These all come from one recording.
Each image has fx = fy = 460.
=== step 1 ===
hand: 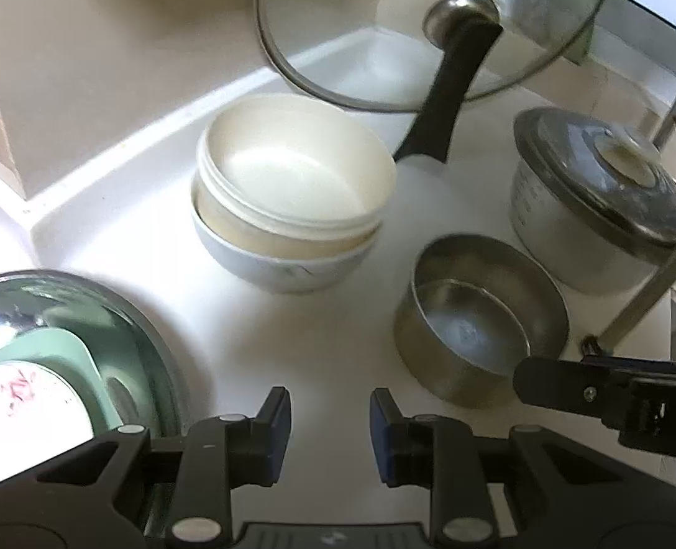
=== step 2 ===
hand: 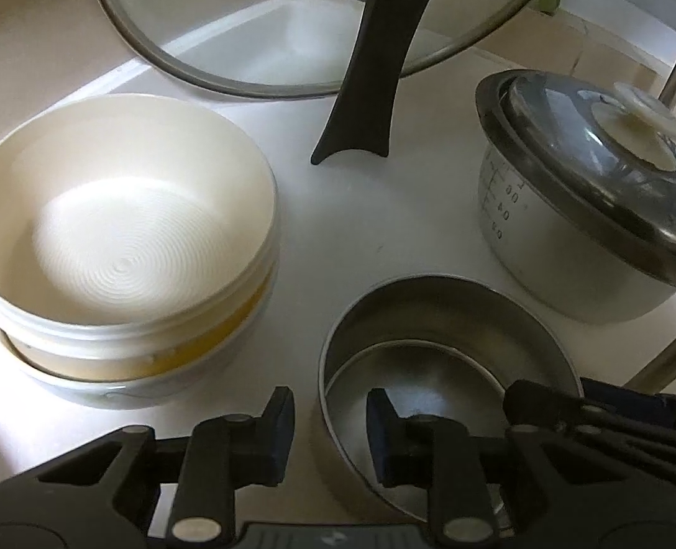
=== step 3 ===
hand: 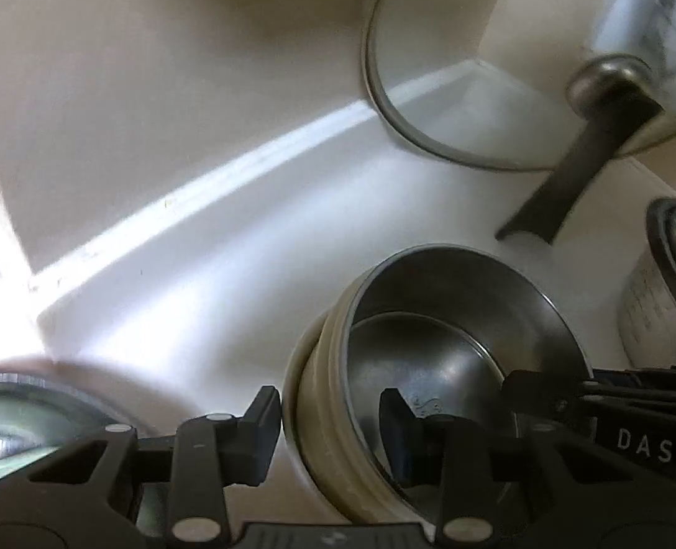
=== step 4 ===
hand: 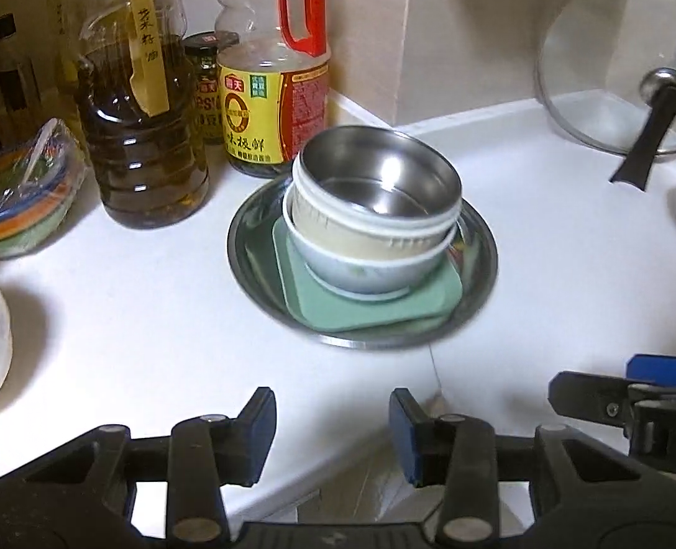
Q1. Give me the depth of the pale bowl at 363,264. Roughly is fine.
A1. 12 inches

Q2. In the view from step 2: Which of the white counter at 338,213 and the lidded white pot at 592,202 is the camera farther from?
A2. the white counter

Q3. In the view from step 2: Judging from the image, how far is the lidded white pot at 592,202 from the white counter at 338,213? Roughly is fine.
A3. 6 inches

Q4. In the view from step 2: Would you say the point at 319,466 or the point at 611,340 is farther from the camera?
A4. the point at 611,340

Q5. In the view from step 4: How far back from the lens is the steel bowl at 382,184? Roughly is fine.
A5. 14 inches

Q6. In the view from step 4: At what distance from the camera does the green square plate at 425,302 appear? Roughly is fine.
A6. 14 inches

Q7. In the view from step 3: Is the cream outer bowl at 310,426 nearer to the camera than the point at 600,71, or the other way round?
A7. the cream outer bowl at 310,426

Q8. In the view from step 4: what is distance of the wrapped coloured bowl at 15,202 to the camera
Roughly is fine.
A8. 14 inches

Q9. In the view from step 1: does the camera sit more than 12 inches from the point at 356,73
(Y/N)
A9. Y

